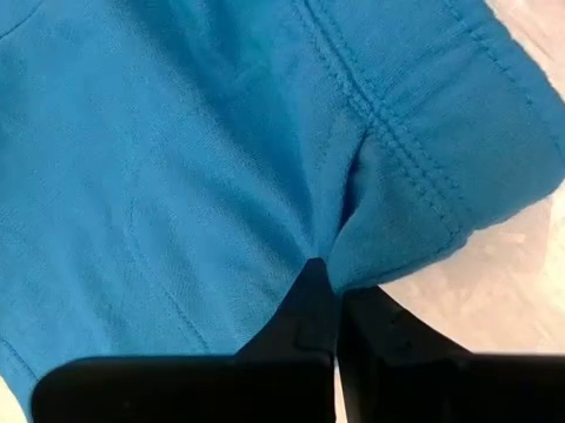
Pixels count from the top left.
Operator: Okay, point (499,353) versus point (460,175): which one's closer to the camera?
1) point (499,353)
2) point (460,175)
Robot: 2
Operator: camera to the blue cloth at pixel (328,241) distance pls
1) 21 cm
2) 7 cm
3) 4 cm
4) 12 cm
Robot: 4
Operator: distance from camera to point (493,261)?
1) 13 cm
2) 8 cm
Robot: 1
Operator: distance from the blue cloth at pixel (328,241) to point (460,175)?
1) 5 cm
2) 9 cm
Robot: 1
